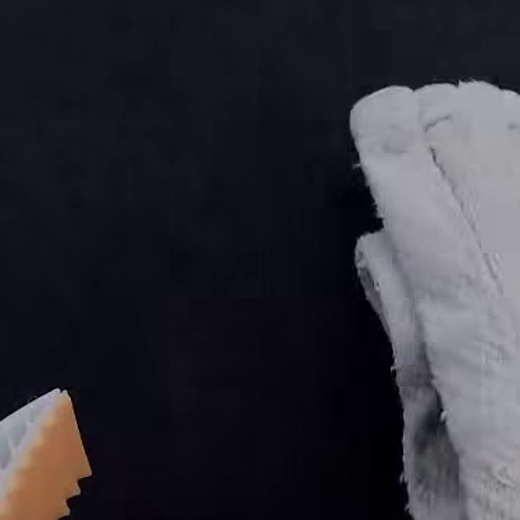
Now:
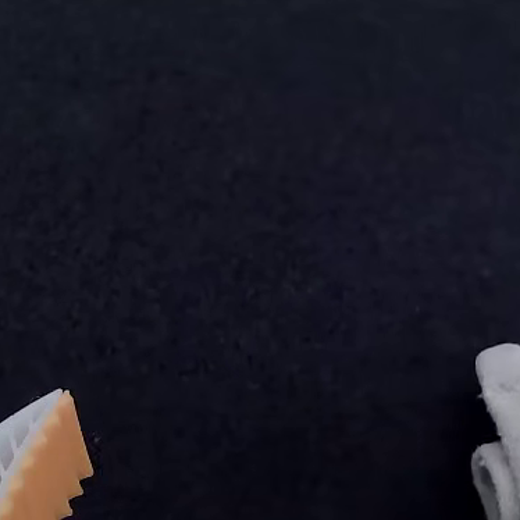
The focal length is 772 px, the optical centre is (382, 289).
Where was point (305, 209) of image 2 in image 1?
[143, 16]
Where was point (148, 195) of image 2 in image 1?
out of view
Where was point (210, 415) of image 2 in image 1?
[32, 275]
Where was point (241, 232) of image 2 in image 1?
[68, 57]
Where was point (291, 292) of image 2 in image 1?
[125, 111]
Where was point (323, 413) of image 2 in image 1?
[168, 251]
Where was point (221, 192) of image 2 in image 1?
[48, 19]
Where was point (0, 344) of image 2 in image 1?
out of view
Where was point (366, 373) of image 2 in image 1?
[221, 192]
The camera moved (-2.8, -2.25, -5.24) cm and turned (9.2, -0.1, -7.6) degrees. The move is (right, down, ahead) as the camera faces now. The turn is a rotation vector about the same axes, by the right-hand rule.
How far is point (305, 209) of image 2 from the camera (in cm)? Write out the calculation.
In image 1: (143, 16)
Lens distortion: too large to triangulate
Depth by eye ≈ 23.5 cm
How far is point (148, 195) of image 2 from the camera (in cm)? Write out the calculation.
In image 1: out of view, so can't triangulate
Depth by eye ≈ 22.6 cm
